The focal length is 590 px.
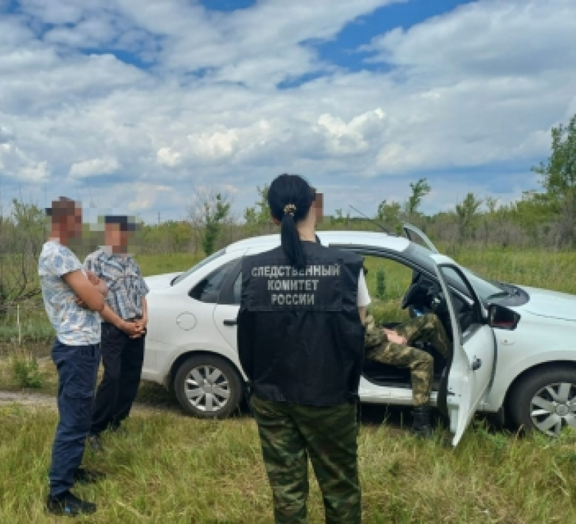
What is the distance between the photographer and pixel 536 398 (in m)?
4.31

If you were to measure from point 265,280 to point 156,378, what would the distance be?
3.12m

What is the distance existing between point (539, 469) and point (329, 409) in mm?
1943

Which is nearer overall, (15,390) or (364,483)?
(364,483)

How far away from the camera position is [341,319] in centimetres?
230

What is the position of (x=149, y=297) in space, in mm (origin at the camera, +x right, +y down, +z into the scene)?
(-1205, 312, 5117)

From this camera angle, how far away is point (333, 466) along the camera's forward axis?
246 cm

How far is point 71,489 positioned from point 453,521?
2.26 metres

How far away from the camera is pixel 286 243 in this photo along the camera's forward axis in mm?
2281

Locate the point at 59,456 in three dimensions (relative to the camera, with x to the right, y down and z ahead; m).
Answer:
(-1.31, 1.12, 3.38)

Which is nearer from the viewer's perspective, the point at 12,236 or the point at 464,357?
the point at 464,357

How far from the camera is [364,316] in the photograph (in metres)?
2.46

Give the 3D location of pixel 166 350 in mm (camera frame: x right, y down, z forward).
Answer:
(-1035, 755, 5008)

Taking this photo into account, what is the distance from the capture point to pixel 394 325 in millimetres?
5496

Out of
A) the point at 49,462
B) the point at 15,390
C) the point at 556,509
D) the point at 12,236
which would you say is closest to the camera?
the point at 556,509

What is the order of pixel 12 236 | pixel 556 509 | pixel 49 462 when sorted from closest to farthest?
pixel 556 509, pixel 49 462, pixel 12 236

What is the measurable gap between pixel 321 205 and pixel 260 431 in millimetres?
1020

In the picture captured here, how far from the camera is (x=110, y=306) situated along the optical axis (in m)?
4.08

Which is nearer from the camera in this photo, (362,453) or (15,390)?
(362,453)

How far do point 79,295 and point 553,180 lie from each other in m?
40.9

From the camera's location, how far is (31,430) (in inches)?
174

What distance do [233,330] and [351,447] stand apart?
2462 mm

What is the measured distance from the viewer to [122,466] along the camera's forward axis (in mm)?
3861
